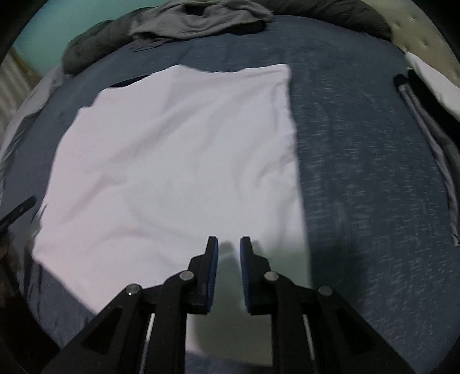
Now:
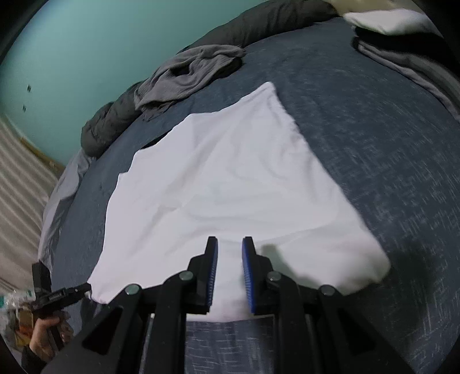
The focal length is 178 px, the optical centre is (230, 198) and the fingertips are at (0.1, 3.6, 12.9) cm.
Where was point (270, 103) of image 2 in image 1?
[275, 93]
